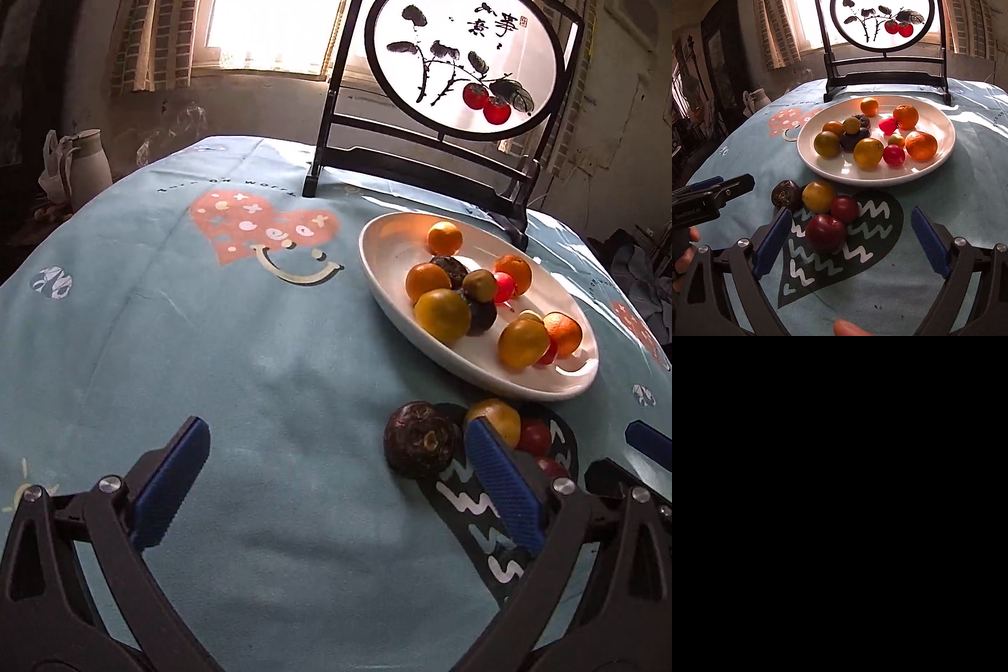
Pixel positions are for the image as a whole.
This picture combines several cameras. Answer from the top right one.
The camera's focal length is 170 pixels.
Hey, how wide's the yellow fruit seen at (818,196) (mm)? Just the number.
34
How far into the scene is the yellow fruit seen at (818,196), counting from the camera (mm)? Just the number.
172
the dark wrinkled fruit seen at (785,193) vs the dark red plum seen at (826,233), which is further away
dark wrinkled fruit
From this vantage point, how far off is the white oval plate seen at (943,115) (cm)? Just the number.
24.6
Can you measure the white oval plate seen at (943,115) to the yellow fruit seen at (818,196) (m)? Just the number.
0.239
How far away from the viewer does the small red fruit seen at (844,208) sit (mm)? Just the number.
162
